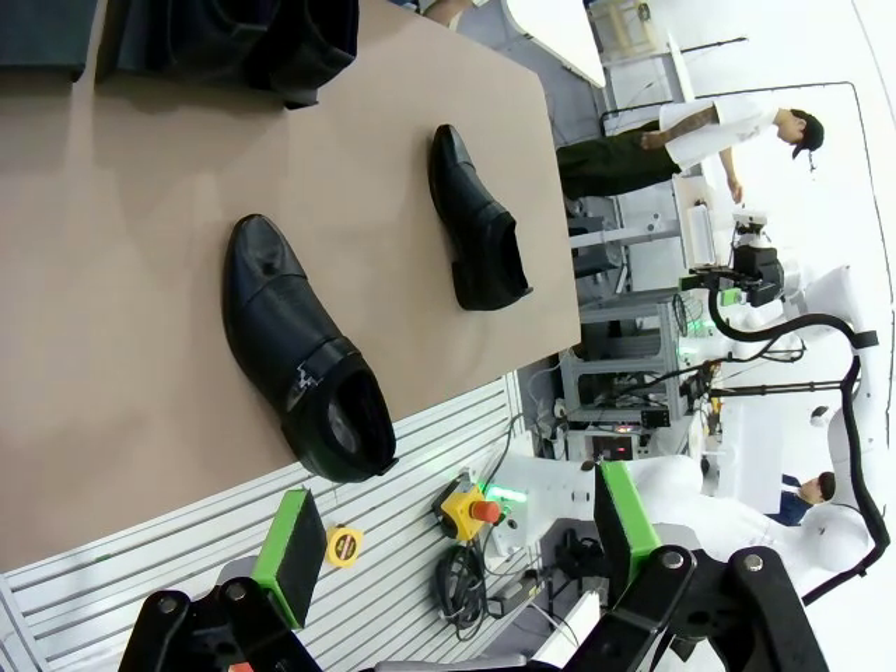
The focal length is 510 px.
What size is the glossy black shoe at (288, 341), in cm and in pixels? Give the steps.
Real size ≈ 25.3 cm
Endpoints: (228, 244), (372, 475)
Size in pixels = √((372 - 228)² + (475 - 244)²) = 272 px
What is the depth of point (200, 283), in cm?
42.5
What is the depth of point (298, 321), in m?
0.437
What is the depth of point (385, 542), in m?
0.775
